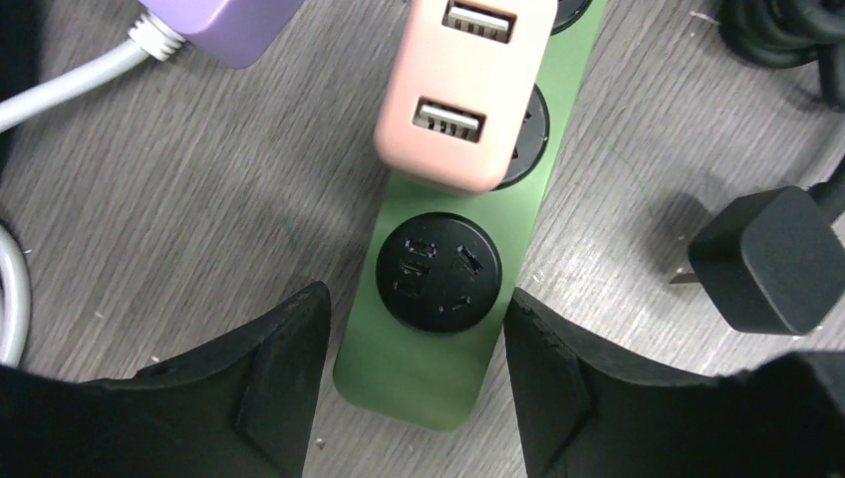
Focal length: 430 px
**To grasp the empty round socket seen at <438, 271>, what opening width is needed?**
The empty round socket seen at <438, 271>: about 3.6 centimetres.

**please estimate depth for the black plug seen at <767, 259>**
Approximately 11.1 centimetres.

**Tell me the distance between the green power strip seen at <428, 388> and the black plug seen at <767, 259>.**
I get 9.8 centimetres.

